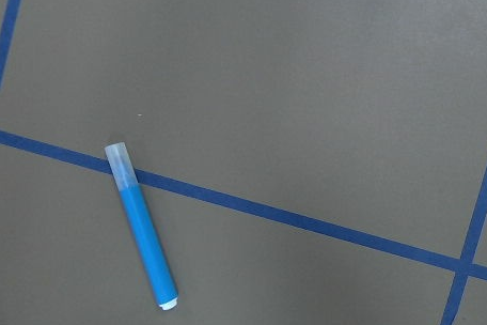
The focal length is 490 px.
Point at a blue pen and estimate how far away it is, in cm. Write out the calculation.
Position in the image: (162, 284)
Edge pixels: (112, 144), (171, 308)
Span in pixels = √((171 - 112)² + (308 - 144)²) = 174 px
Real span ≈ 13.4 cm
Distance from the camera = focal length · real span / span in pixels = 490 · 13.4 / 174 = 37.7 cm
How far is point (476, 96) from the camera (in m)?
0.382
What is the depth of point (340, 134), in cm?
38.5
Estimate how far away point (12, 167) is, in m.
0.392
